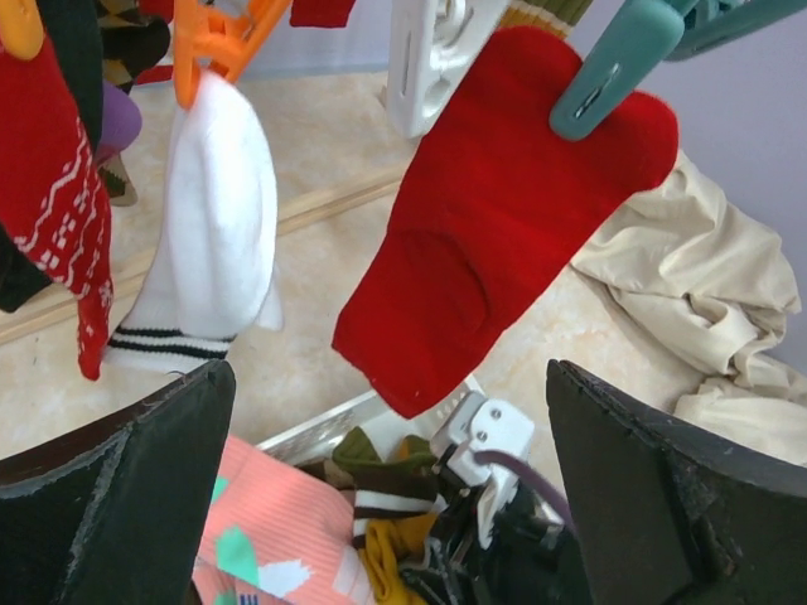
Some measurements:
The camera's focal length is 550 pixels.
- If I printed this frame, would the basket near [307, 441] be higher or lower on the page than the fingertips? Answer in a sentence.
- The basket near [307, 441] is lower in the frame.
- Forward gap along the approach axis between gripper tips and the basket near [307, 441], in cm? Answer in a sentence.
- The basket near [307, 441] lies ahead of the gripper tips, along the gripper axis, by 11.8 cm.
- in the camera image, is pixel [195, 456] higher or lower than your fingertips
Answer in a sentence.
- Pixel [195, 456] is lower in the camera image.
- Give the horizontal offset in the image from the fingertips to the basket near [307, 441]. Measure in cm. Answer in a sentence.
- The lateral shift required before the jaws line up with the basket near [307, 441] is 6.7 cm to the left.
